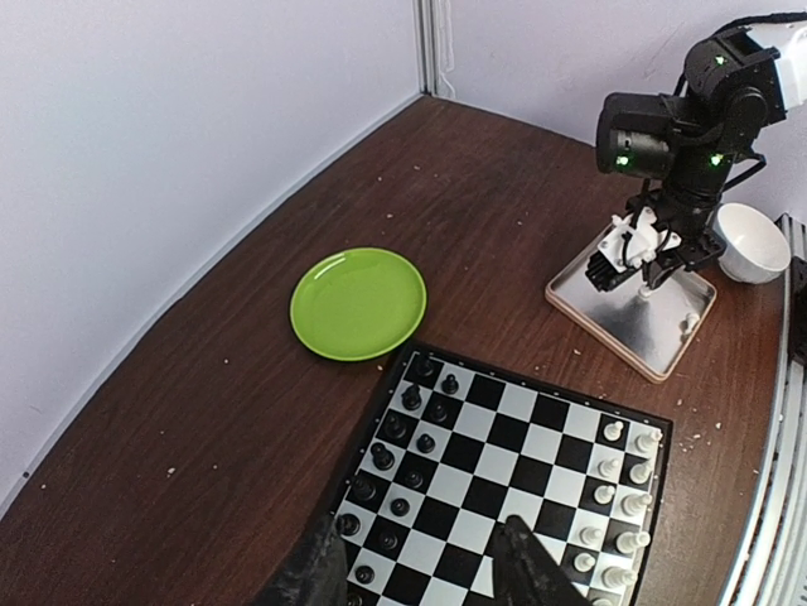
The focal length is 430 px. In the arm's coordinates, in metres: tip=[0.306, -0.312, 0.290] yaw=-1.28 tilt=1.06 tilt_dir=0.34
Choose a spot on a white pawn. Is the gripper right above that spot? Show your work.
White pawn: at (618, 577)
Where the gripper would land: (446, 572)
Error right in the picture ≈ 0.144 m
Error up in the picture ≈ -0.018 m
Picture right, in the arm's axes = (cos(yaw), sin(yaw)) = (cos(-1.28), sin(-1.28)) = (0.287, -0.958)
Picture up, in the arm's axes = (-sin(yaw), cos(yaw)) = (0.958, 0.287)
Move = error right · picture right + error up · picture up = 0.144 · (0.287, -0.958) + (-0.018) · (0.958, 0.287) = (0.024, -0.143) m
Goal = tip + move = (0.306, -0.312) + (0.024, -0.143) = (0.330, -0.455) m
Length of the move = √(0.024² + (-0.143)²) = 0.145 m
Lined up (within 0.02 m)? 0.145 ≥ 0.02, so no
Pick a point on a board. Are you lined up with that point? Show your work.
Board: at (520, 447)
Where the gripper would land: (446, 572)
Error right in the picture ≈ 0.067 m
Error up in the picture ≈ 0.108 m
Picture right, in the arm's axes = (cos(yaw), sin(yaw)) = (cos(-1.28), sin(-1.28)) = (0.287, -0.958)
Picture up, in the arm's axes = (-sin(yaw), cos(yaw)) = (0.958, 0.287)
Move = error right · picture right + error up · picture up = 0.067 · (0.287, -0.958) + 0.108 · (0.958, 0.287) = (0.123, -0.033) m
Goal = tip + move = (0.306, -0.312) + (0.123, -0.033) = (0.429, -0.345) m
Length of the move = √(0.123² + (-0.033)²) = 0.127 m
Lined up (within 0.02 m)? 0.127 ≥ 0.02, so no
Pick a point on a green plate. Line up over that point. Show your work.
Green plate: at (359, 302)
Where the gripper would land: (446, 572)
Error right in the picture ≈ -0.090 m
Error up in the picture ≈ 0.281 m
Picture right, in the arm's axes = (cos(yaw), sin(yaw)) = (cos(-1.28), sin(-1.28)) = (0.287, -0.958)
Picture up, in the arm's axes = (-sin(yaw), cos(yaw)) = (0.958, 0.287)
Move = error right · picture right + error up · picture up = -0.090 · (0.287, -0.958) + 0.281 · (0.958, 0.287) = (0.243, 0.167) m
Goal = tip + move = (0.306, -0.312) + (0.243, 0.167) = (0.549, -0.145) m
Length of the move = √(0.243² + 0.167²) = 0.295 m
Lined up before the move (within 0.02 m)? 0.295 ≥ 0.02, so no
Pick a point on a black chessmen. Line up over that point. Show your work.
Black chessmen: at (382, 457)
Where the gripper would land: (446, 572)
Error right in the picture ≈ -0.053 m
Error up in the picture ≈ 0.099 m
Picture right, in the arm's axes = (cos(yaw), sin(yaw)) = (cos(-1.28), sin(-1.28)) = (0.287, -0.958)
Picture up, in the arm's axes = (-sin(yaw), cos(yaw)) = (0.958, 0.287)
Move = error right · picture right + error up · picture up = -0.053 · (0.287, -0.958) + 0.099 · (0.958, 0.287) = (0.080, 0.079) m
Goal = tip + move = (0.306, -0.312) + (0.080, 0.079) = (0.386, -0.233) m
Length of the move = √(0.080² + 0.079²) = 0.112 m
Lined up before the move (within 0.02 m)? 0.112 ≥ 0.02, so no
